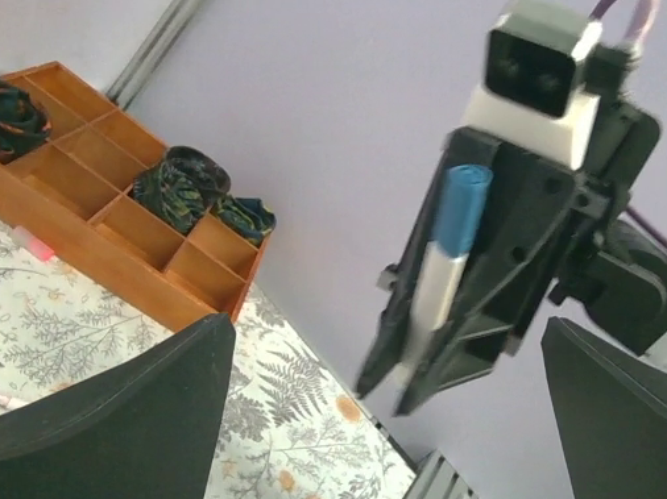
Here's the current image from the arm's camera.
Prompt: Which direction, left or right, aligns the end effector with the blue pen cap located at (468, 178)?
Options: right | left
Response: right

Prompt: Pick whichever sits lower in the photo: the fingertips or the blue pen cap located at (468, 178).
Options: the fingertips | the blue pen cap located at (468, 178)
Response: the fingertips

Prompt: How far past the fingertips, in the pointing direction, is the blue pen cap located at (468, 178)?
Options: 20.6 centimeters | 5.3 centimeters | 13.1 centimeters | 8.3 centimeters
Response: 5.3 centimeters

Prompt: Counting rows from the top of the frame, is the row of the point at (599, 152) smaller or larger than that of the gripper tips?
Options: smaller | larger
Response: smaller

